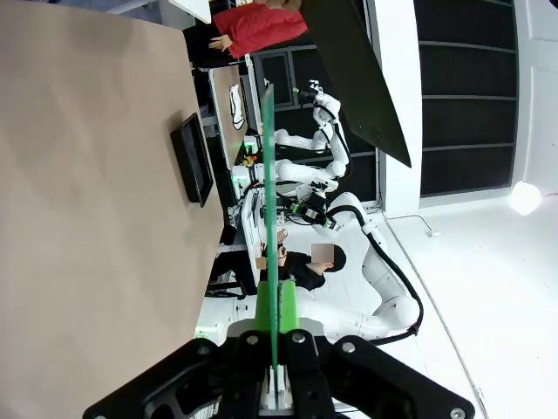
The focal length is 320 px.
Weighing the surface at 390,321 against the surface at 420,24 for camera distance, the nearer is the surface at 390,321.
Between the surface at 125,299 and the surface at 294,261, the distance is 2.41 metres.
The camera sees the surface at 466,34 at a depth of 3.79 metres.
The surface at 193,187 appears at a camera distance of 0.65 metres.
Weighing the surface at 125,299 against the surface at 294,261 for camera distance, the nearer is the surface at 125,299.
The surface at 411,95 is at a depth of 4.26 metres.
